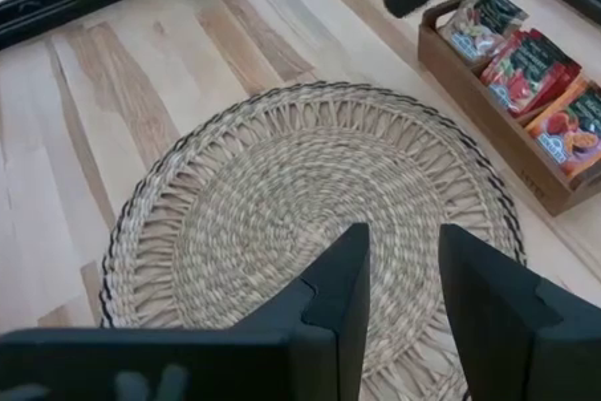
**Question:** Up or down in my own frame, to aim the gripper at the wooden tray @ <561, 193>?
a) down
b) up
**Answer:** a

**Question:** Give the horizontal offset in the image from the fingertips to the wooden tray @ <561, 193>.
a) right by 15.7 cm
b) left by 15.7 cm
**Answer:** a

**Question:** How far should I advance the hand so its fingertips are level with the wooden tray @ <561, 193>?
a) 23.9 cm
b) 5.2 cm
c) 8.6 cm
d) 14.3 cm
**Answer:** a

